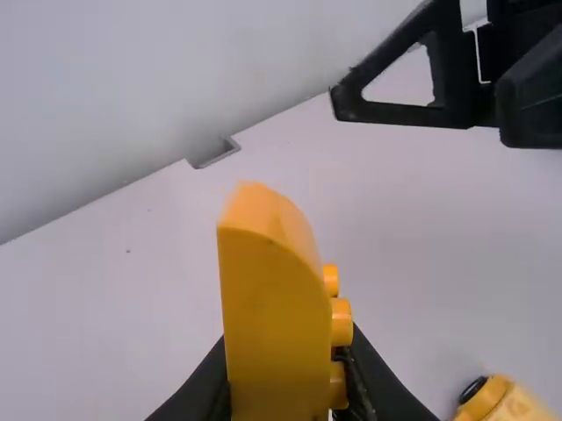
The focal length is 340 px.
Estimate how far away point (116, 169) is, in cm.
40.3
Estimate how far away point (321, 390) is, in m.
0.065
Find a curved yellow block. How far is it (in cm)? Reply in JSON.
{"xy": [276, 298], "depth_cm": 5.9}
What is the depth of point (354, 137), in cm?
44.9
